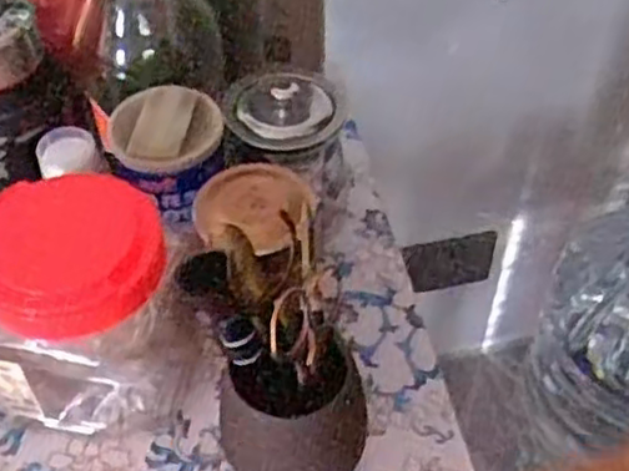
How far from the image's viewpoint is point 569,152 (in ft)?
3.132

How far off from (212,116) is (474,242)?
0.535 metres

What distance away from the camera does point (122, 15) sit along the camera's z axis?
515mm

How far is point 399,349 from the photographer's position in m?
0.549

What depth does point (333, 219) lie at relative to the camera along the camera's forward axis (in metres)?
0.617

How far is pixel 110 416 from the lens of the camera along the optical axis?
0.491m

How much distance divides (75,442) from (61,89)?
214 mm

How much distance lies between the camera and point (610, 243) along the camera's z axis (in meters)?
0.834

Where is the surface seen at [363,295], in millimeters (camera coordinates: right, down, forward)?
(33, 40, 574)

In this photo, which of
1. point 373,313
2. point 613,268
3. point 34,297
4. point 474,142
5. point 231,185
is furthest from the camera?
point 474,142

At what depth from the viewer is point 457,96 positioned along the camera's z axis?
2.892ft

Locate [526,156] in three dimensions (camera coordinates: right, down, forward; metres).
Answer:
(0.232, -0.087, 0.955)

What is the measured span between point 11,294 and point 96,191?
0.069m

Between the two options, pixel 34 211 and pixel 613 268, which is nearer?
pixel 34 211

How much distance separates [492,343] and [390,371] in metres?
0.660

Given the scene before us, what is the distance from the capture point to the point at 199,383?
52.6cm

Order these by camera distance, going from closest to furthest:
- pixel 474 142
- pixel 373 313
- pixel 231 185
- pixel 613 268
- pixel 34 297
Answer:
pixel 34 297 < pixel 231 185 < pixel 373 313 < pixel 613 268 < pixel 474 142

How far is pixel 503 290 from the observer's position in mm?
1101

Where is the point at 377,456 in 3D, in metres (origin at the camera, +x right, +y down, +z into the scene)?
(0.036, 0.126, 0.496)

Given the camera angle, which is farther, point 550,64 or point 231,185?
point 550,64

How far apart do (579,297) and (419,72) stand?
26.9 centimetres

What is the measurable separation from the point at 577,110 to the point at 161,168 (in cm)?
57.0

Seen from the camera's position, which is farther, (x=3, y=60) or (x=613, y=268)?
(x=613, y=268)
